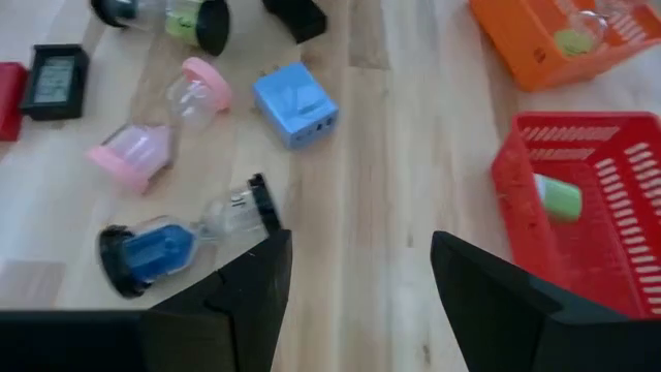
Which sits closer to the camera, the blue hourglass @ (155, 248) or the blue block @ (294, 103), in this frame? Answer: The blue hourglass
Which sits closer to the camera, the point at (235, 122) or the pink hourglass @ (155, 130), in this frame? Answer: The pink hourglass @ (155, 130)
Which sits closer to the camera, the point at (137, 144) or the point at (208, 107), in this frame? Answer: The point at (137, 144)
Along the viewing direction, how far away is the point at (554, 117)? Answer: 9.1 in
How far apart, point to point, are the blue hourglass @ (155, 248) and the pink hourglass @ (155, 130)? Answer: 3.4 in
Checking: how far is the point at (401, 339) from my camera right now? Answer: 8.7 in
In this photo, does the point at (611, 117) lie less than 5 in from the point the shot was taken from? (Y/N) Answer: N
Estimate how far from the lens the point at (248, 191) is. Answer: 8.4 in
